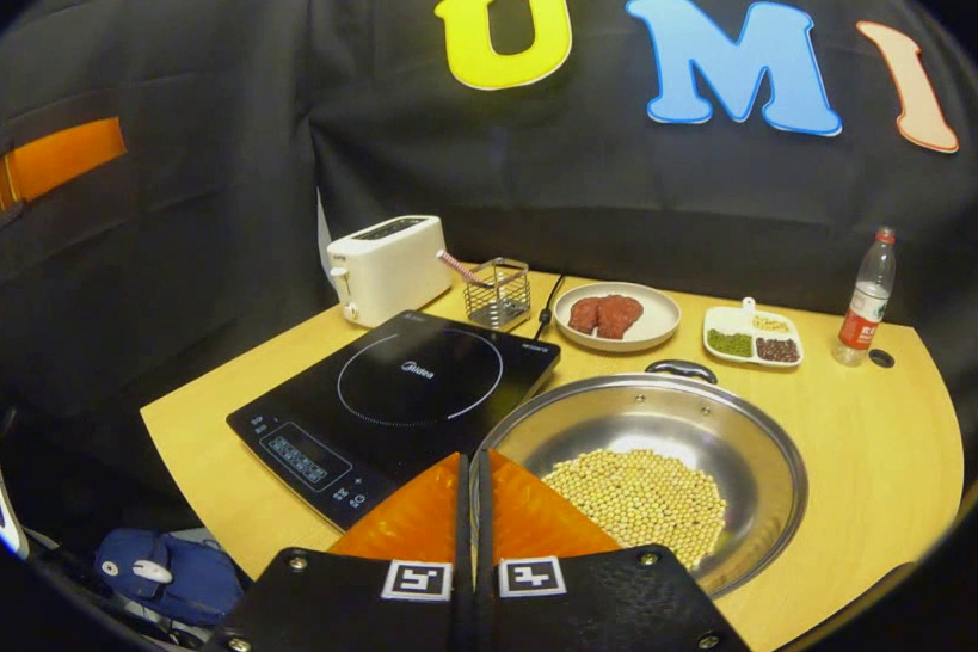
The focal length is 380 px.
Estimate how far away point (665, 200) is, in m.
0.612
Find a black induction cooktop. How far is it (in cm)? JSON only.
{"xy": [401, 400], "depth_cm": 39.4}
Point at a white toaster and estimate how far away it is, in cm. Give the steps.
Position in the image: (392, 275)
Edge pixels: (337, 289), (437, 252)
Apparent size = sqrt((437 - 337)^2 + (289 - 252)^2) = 107 px
Real size ≈ 19.8 cm
Distance = focal length * real size / apparent size = 380 * 19.8 / 107 = 70.3 cm
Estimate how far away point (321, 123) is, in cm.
99.6
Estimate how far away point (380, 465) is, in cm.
30.5
